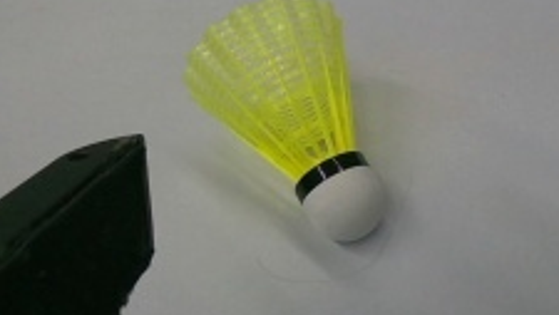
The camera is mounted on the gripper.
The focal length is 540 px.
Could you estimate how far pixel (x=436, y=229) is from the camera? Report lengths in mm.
Looks like 176mm.
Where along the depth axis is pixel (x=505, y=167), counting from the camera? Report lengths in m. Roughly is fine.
Roughly 0.18m.
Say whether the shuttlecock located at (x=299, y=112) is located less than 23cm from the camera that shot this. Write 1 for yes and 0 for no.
1
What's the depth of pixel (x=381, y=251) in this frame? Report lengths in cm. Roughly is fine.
Its depth is about 18cm.
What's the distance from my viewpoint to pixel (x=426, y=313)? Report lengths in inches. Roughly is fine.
6in, roughly.
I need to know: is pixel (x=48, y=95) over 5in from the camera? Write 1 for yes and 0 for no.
1
